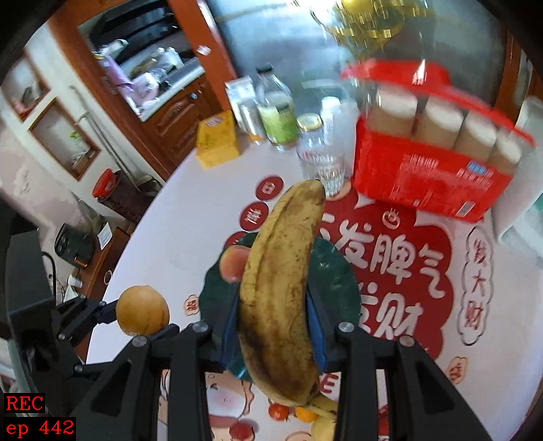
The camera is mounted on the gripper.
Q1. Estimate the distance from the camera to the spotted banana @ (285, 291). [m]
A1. ~0.096 meters

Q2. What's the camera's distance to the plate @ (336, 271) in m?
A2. ~0.282 meters

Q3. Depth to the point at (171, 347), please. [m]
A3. ~0.068 meters

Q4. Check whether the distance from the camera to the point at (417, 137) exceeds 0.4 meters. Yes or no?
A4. no

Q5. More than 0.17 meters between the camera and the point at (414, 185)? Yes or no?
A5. yes

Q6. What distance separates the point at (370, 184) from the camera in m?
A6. ~0.305 meters

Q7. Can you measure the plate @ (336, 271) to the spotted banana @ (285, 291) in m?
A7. ~0.206 meters

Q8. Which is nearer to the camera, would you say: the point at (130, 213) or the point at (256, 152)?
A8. the point at (256, 152)

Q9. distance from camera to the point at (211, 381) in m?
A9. ~0.263 meters

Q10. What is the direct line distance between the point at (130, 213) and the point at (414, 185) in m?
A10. ~1.500 meters

